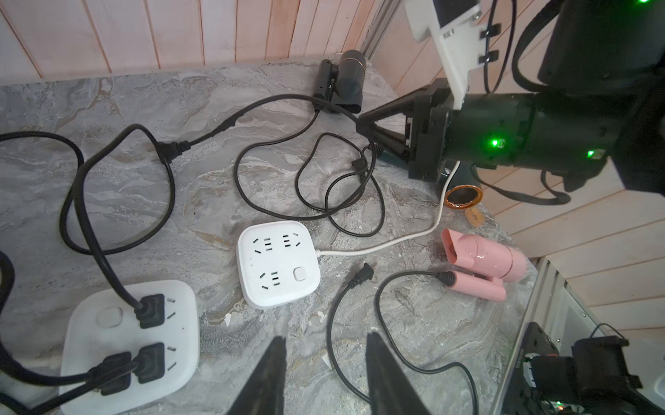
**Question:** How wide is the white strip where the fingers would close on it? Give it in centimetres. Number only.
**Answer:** 9.8

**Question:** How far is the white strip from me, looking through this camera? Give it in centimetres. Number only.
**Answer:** 28.7

